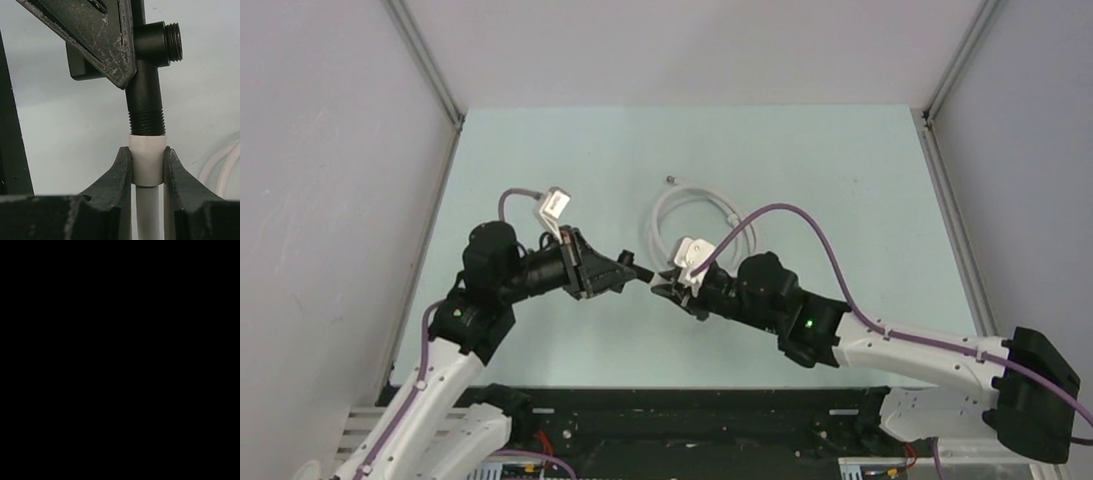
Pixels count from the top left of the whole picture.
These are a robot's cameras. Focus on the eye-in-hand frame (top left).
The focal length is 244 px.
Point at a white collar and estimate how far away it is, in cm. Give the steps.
Position in the image: (148, 162)
Opposite edges: (147, 187), (148, 136)
Size in the image = sqrt((148 - 147)**2 + (187 - 136)**2) = 51 px
Actual size ~ 2.9 cm
Distance from the camera = focal length * actual size / size in the image = 244 * 2.9 / 51 = 13.9 cm
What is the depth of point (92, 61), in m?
0.12
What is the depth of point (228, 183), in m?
0.38
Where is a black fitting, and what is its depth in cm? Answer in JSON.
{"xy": [145, 108], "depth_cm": 12.9}
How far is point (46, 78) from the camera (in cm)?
41.6
